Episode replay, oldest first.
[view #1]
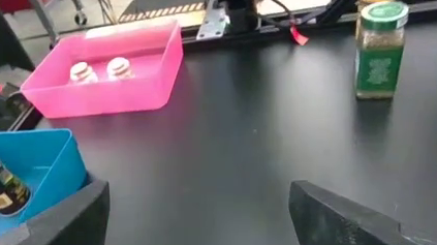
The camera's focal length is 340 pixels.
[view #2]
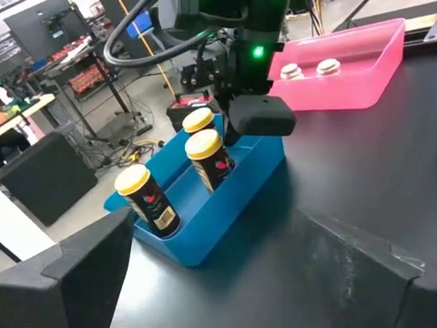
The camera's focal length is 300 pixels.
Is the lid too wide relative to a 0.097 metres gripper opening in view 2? No
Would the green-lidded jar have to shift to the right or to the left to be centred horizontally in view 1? Left
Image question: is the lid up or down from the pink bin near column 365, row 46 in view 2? Down
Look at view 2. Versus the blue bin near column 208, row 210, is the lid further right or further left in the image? Left
